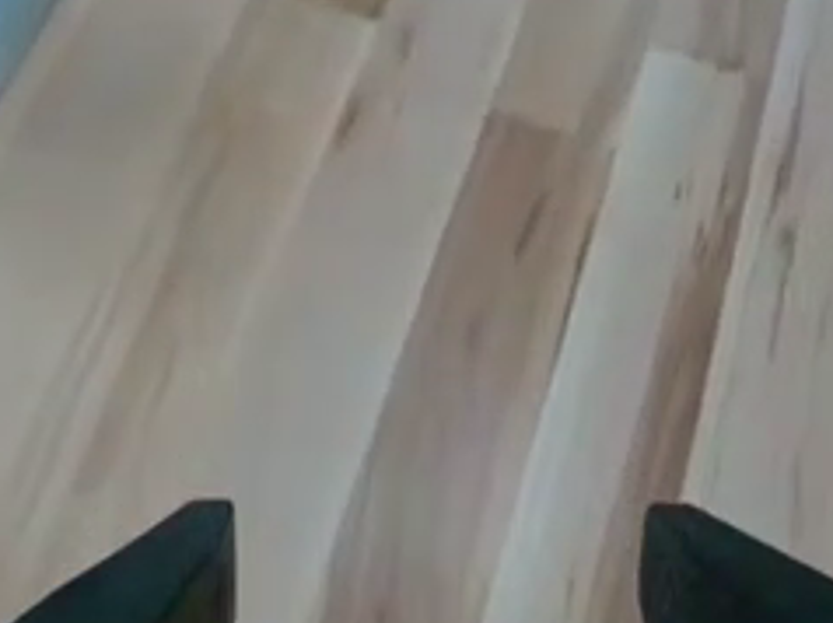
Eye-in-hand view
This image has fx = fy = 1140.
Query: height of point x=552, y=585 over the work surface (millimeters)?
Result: Approximately 0 millimeters.
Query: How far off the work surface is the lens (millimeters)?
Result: Approximately 293 millimeters.
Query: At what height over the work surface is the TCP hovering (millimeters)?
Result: Approximately 187 millimeters.
